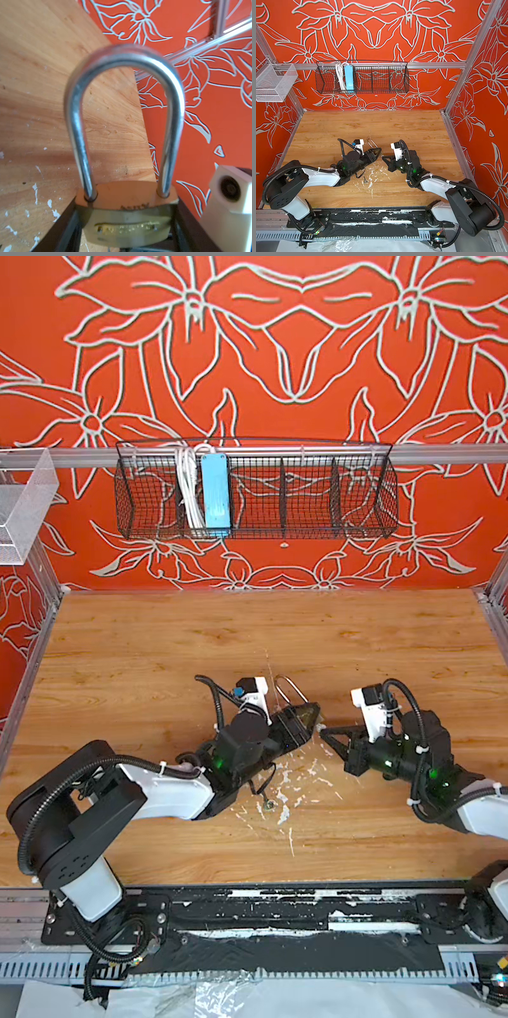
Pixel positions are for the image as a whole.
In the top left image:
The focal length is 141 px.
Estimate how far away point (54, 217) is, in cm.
18.3
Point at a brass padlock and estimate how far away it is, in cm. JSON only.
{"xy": [125, 220], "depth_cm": 7.4}
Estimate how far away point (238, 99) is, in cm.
55.6
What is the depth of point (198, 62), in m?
0.656
